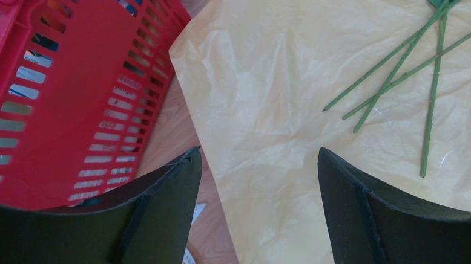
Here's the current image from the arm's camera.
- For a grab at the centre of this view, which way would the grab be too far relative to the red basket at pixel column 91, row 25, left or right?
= right
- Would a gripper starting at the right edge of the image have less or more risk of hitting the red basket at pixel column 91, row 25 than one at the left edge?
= less
